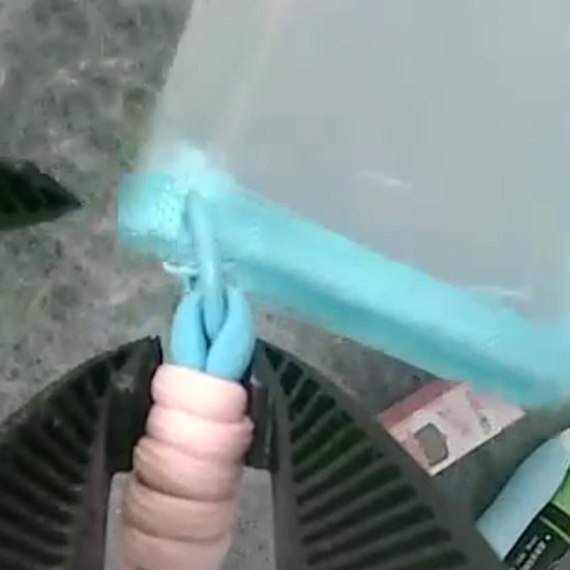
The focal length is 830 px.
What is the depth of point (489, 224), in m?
0.235
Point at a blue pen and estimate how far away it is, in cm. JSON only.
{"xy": [528, 491], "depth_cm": 22.1}
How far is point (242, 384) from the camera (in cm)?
12.4
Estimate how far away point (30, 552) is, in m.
0.088
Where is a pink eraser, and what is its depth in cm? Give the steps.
Location: (451, 425)
Opposite edges: (429, 382), (474, 449)
Apparent size = √((474 - 429)² + (449 - 382)²) = 81 px
True size ≈ 2.0 cm
Depth = focal length · true size / apparent size = 830 · 2.0 / 81 = 20.5 cm
